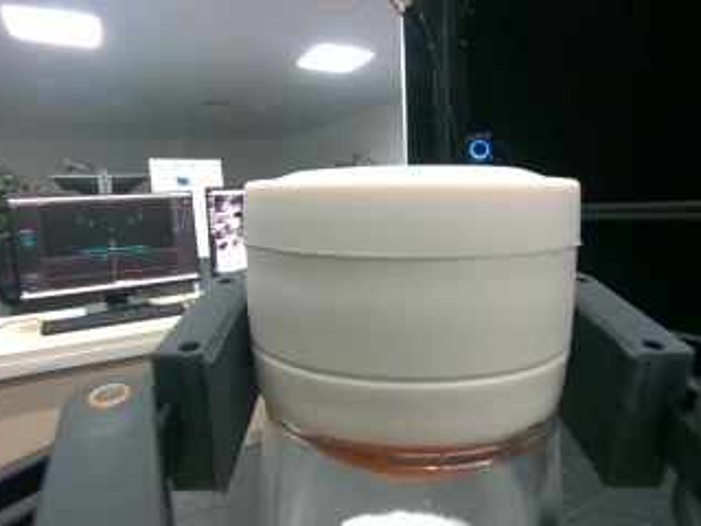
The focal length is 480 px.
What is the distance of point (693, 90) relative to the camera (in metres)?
0.858

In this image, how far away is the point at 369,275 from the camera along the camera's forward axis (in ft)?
0.201

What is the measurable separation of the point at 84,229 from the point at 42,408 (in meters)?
0.620

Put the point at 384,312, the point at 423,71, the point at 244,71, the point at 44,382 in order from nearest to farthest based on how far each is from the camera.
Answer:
the point at 384,312, the point at 44,382, the point at 423,71, the point at 244,71

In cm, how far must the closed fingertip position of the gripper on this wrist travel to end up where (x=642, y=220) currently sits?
102.8

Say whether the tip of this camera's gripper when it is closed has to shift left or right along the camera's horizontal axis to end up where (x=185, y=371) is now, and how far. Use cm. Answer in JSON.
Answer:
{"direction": "left", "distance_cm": 3.7}

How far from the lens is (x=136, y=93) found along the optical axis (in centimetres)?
452.4

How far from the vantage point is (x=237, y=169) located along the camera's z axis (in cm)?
605.7

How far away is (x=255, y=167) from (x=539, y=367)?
633.9 cm

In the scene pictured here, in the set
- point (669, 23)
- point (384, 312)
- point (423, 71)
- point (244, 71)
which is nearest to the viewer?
point (384, 312)

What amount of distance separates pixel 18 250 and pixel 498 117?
4.981 ft

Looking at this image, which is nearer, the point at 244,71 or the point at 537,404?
the point at 537,404

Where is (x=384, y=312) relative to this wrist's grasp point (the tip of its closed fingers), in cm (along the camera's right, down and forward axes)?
(-0.8, -0.1, -5.2)

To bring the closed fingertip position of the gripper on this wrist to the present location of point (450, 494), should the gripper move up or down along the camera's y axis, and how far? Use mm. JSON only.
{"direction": "down", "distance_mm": 24}

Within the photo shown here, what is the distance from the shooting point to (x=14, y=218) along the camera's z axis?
150.0cm

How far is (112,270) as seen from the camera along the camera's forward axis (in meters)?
1.632

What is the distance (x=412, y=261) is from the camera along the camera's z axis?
0.060 metres

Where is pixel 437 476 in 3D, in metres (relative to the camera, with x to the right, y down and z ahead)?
(0.012, 0.029, 0.065)

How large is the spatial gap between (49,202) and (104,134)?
446.9 centimetres

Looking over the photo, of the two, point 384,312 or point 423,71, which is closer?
point 384,312

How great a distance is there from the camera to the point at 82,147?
530.9 cm

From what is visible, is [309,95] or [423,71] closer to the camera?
[423,71]

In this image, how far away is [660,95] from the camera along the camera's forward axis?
2.995 feet

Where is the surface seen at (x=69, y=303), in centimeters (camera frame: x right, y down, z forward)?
(-95.4, 13.7, 162.7)

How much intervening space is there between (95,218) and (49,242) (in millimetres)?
155

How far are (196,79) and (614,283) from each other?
14.035 feet

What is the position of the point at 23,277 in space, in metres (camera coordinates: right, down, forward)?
(-1.035, 0.045, 1.518)
